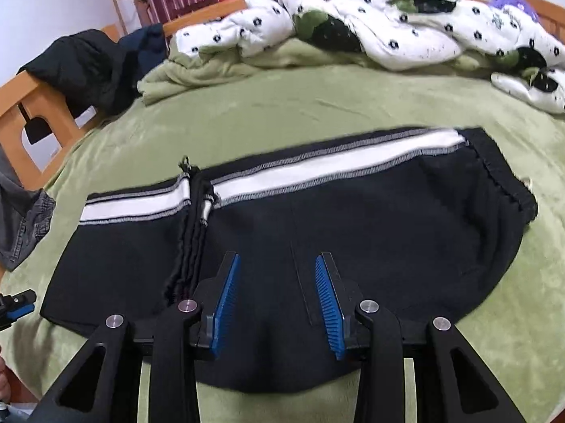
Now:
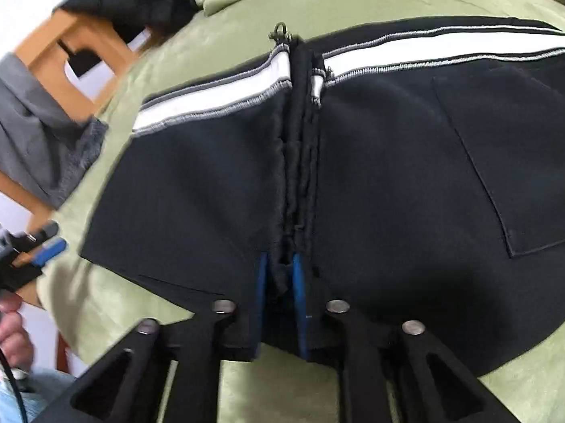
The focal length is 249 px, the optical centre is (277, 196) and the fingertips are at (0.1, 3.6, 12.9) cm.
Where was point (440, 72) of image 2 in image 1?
[297, 195]
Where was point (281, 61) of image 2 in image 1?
[185, 185]
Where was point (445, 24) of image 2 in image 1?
[310, 150]
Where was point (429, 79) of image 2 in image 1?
[289, 201]
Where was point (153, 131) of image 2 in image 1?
[96, 226]
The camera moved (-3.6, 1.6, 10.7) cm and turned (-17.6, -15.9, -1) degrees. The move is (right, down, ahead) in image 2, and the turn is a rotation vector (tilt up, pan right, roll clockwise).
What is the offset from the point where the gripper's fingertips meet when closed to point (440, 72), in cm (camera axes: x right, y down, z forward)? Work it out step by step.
Match in image 1: (297, 195)
Lens distortion: too large to triangulate
Depth by eye: about 14.7 cm
Right of the camera: about 12.8 cm
Down from the camera: about -9.8 cm
From the fingertips = (right, down, depth) - fingertips = (12.8, -9.8, 14.7) - (0.1, 3.6, 12.9) = (12.7, -13.4, 1.8) cm
If I closed now, would that point be between the fingertips? no
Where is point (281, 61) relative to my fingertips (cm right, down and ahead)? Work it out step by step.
Match in image 1: (185, 185)
Lens distortion: too large to triangulate
Depth by eye: about 18.7 cm
Right of the camera: about 0.3 cm
Down from the camera: about -11.4 cm
From the fingertips = (right, down, depth) - fingertips = (0.3, -11.4, 18.7) - (0.1, 3.6, 12.9) = (0.2, -15.0, 5.8) cm
If I closed now, would that point be between the fingertips? no
